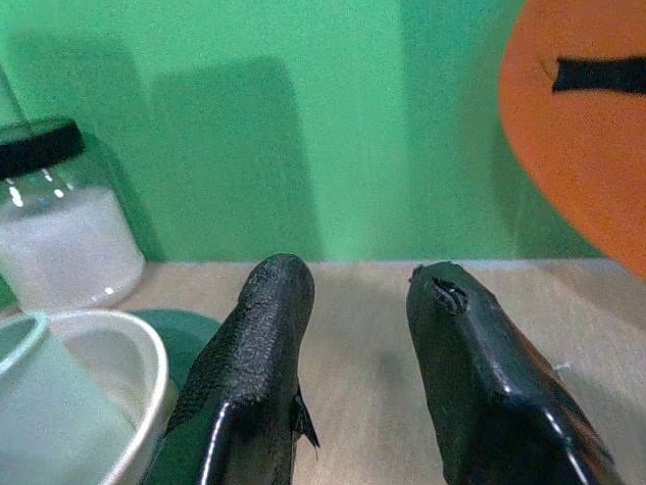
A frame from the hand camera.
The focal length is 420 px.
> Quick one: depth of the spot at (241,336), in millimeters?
Close to 67 mm.
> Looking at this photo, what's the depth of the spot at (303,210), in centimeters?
36.6 cm, roughly.
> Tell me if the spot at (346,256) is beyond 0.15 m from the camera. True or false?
True
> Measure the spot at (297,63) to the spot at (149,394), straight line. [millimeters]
The distance is about 239 mm.
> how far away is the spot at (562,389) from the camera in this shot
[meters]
It's roughly 0.058 m from the lens.
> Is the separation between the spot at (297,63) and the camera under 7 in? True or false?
False
